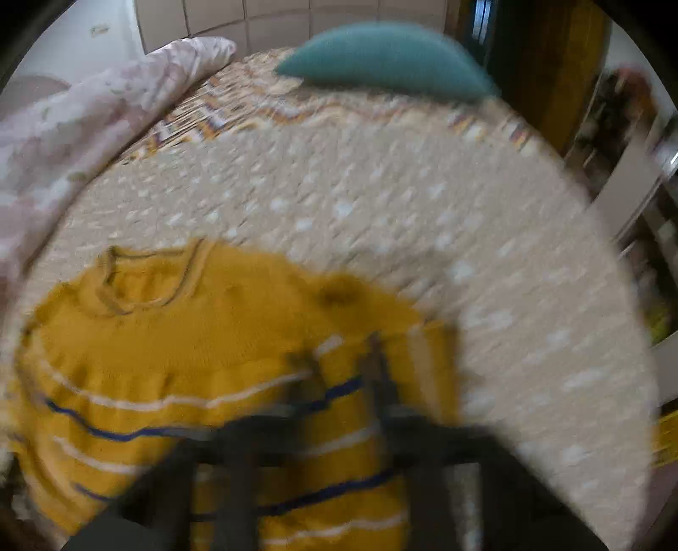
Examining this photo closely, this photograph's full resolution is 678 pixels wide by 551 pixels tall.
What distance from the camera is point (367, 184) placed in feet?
0.720

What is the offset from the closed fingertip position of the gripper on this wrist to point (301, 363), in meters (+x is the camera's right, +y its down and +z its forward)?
(-0.018, 0.000, -0.001)

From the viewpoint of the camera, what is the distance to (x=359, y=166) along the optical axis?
0.769ft

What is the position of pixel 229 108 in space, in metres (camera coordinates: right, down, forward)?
(-0.199, -0.347, 0.373)

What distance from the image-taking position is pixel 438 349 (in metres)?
0.126

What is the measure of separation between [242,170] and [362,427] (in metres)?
0.259

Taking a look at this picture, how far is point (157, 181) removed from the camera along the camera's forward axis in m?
0.252

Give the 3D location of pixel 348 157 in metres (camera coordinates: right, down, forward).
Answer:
(0.014, -0.138, 0.243)

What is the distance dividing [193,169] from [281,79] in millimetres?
424

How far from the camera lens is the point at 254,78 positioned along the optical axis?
0.495 m

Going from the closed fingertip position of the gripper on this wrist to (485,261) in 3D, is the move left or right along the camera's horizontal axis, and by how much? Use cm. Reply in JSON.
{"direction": "right", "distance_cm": 11.5}

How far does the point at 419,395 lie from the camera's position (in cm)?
11.4

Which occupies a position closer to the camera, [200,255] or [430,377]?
[430,377]

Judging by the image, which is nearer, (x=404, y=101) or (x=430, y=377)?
(x=430, y=377)

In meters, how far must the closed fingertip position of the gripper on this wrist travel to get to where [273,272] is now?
0.065

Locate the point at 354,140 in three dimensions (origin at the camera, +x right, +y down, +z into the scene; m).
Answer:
(0.023, -0.172, 0.262)

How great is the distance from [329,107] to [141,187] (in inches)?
11.68

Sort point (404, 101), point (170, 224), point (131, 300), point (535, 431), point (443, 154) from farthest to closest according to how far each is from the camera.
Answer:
point (404, 101) > point (443, 154) > point (170, 224) > point (131, 300) > point (535, 431)

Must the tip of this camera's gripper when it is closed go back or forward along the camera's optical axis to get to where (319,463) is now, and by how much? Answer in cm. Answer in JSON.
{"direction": "back", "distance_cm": 2.9}

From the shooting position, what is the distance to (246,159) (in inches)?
9.98

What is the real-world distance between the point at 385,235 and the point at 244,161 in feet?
0.600

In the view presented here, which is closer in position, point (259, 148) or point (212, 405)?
point (212, 405)

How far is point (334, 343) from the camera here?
132mm

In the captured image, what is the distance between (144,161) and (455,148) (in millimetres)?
449

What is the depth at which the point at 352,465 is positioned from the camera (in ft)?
0.325

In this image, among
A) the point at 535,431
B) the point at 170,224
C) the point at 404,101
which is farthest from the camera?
the point at 404,101

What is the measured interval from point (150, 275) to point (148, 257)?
0.021m
